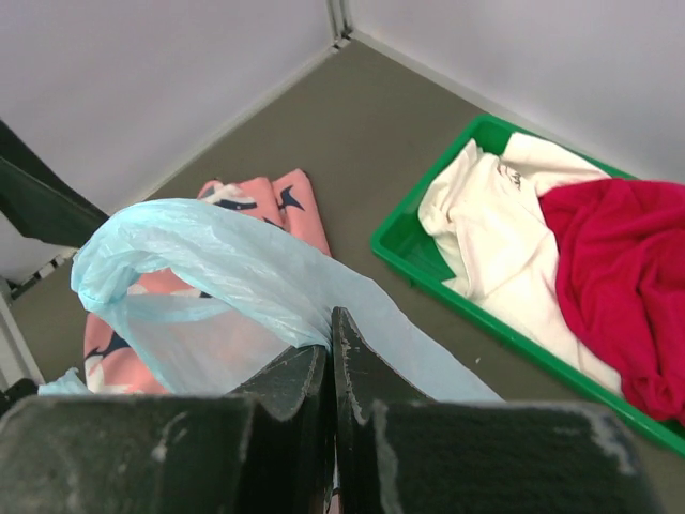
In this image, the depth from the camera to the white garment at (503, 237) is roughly 48.5 cm.
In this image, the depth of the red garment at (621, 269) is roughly 42.1 cm.
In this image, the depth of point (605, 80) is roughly 48.5 cm.
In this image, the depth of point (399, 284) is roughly 51.8 cm.
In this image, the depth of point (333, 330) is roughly 12.0 cm.
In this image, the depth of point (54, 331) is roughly 56.9 cm.
